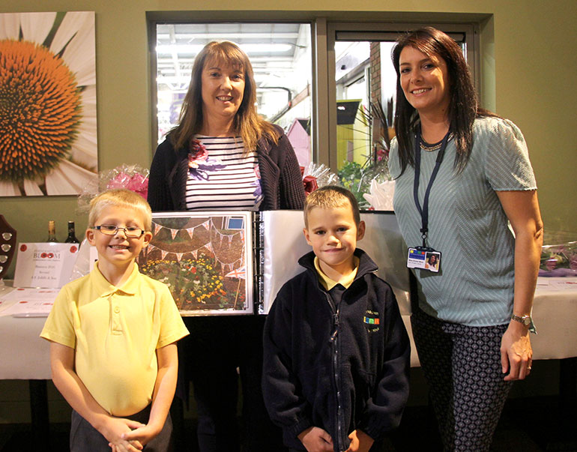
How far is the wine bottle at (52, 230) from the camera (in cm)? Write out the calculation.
Edge pixels: (52, 220), (52, 242)
True span ≈ 11.3 cm
Span in pixels = 242 − 220 = 22 px
Focal length ≈ 470 px
Distance from the camera = focal length × true span ÷ span in pixels = 470 × 11.3 ÷ 22 = 241.4 cm
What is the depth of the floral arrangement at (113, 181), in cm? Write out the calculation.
Edge pixels: (79, 195), (148, 183)
True span ≈ 33.3 cm
Span in pixels = √((148 − 79)² + (195 − 183)²) = 70 px
Distance from the camera = focal length × true span ÷ span in pixels = 470 × 33.3 ÷ 70 = 223.6 cm
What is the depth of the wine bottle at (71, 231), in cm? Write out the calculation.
Edge pixels: (72, 221), (72, 243)
True span ≈ 11.9 cm
Span in pixels = 243 − 221 = 22 px
Distance from the camera = focal length × true span ÷ span in pixels = 470 × 11.9 ÷ 22 = 254.2 cm
